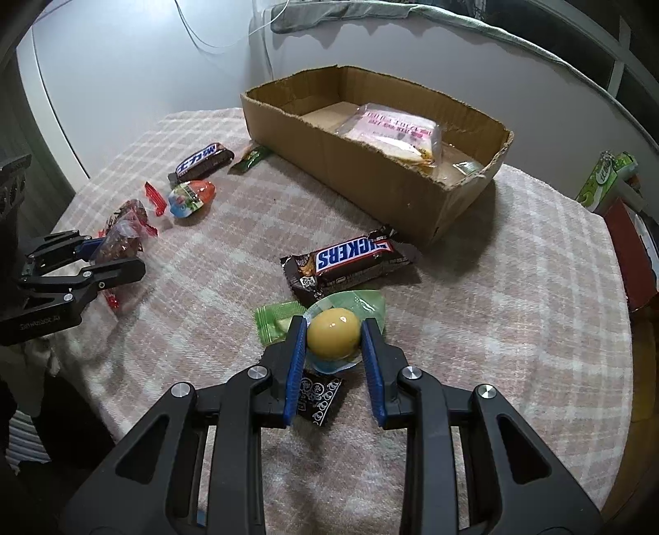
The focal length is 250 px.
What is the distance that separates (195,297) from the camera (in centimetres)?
16.1

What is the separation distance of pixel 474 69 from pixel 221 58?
65.7 centimetres

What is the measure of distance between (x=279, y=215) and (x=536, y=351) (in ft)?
0.742

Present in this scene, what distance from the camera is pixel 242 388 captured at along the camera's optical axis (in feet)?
0.218

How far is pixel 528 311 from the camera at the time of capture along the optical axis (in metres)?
0.145

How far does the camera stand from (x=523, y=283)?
159 millimetres

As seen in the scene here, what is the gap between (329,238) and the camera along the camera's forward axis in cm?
18.9

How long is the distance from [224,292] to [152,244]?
10.1 cm

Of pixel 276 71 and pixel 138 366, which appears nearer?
pixel 138 366

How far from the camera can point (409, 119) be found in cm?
21.8

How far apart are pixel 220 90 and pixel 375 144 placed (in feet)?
2.003

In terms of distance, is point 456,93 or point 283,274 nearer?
point 283,274

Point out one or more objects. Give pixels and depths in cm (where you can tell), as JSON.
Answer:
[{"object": "yellow ball snack", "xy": [333, 334], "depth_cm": 11.1}, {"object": "pink packet", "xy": [391, 132], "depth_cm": 19.5}, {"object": "cardboard box", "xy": [371, 173], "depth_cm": 16.1}, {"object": "small black packet", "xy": [319, 391], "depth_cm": 11.7}, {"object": "green carton", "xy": [606, 173]}]

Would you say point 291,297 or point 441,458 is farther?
point 291,297

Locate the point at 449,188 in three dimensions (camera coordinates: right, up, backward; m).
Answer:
(0.066, 0.040, -0.126)

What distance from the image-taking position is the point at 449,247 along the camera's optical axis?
0.180m

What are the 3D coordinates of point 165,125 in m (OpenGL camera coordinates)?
(-0.312, 0.256, -0.356)

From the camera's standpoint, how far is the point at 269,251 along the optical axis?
183 mm
